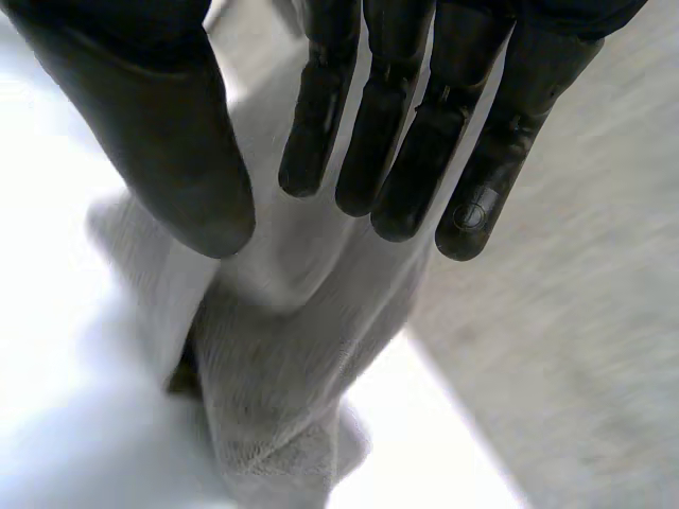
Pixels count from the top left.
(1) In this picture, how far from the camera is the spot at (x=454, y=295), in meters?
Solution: 0.596
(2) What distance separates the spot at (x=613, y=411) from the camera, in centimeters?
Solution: 49.6
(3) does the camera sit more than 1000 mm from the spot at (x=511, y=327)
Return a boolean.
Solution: False
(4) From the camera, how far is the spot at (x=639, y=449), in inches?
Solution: 19.0
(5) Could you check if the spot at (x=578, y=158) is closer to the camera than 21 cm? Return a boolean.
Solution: False
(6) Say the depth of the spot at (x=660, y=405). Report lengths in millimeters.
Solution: 473
